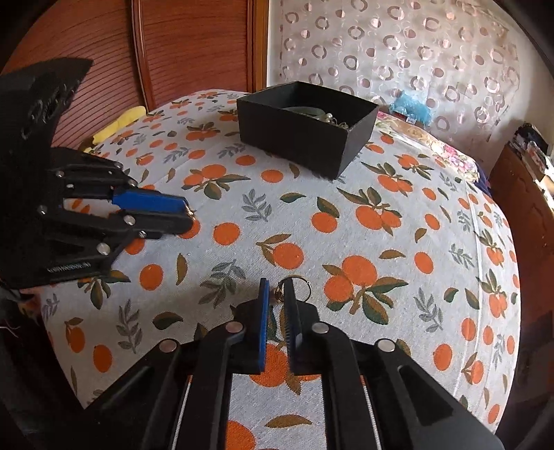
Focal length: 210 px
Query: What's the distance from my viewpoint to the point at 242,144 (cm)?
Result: 23.8 cm
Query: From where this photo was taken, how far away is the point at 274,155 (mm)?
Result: 224 mm
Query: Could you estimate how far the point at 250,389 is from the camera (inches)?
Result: 3.8 in
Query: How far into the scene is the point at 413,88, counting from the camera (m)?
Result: 1.236 m
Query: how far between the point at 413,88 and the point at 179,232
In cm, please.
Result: 209.3 cm
